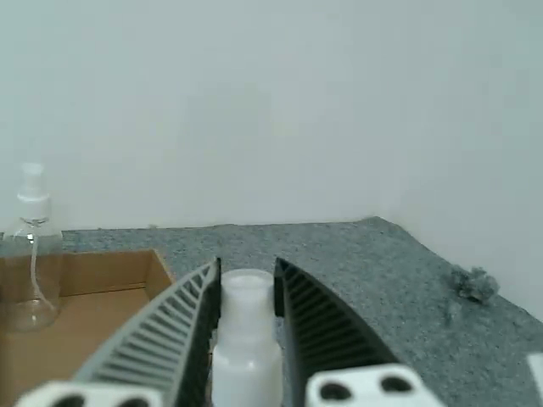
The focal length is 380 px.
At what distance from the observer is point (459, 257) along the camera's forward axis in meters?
0.713

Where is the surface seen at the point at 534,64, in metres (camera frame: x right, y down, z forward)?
(0.414, -0.222, 0.599)

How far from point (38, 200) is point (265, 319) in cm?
24.7

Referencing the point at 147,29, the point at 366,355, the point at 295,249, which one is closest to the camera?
the point at 366,355

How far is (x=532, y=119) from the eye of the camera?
0.605 metres

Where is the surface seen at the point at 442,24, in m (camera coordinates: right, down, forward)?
(0.290, -0.305, 0.648)

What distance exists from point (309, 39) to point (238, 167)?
210mm

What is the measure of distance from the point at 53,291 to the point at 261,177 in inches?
14.01

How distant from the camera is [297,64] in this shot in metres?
0.554

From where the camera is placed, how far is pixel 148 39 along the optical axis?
1.452 feet

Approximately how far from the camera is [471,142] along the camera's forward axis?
2.247ft

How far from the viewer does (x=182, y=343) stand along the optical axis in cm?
8.9

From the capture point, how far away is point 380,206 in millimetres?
828

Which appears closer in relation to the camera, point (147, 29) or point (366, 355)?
point (366, 355)

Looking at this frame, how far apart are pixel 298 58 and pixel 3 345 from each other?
479mm

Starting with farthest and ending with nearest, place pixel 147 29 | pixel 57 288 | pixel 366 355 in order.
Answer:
pixel 147 29
pixel 57 288
pixel 366 355

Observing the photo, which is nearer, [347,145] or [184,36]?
[184,36]

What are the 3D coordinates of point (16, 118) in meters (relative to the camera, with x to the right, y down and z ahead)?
(-0.273, -0.093, 0.412)

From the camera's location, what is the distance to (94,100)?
444 millimetres

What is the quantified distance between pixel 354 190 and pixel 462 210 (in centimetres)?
19.8

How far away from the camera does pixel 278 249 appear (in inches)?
23.86

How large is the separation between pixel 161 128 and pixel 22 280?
0.253 meters

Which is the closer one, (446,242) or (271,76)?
(271,76)
